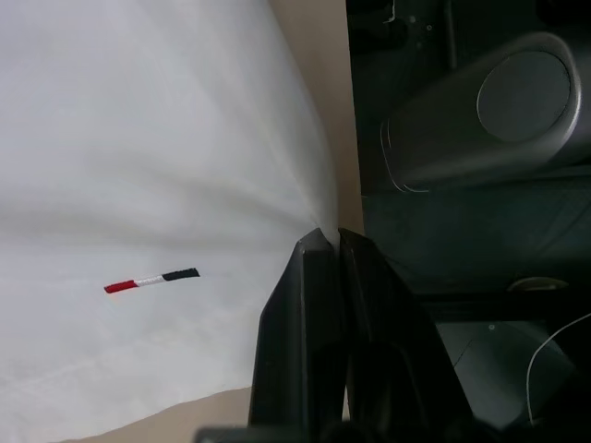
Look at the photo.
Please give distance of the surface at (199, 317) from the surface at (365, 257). 6.9 cm
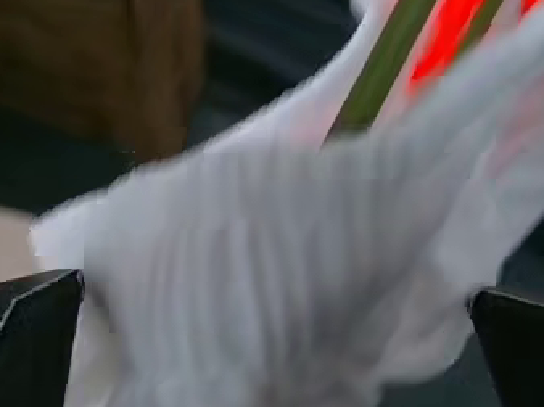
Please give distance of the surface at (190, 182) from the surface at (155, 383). 3.0 cm
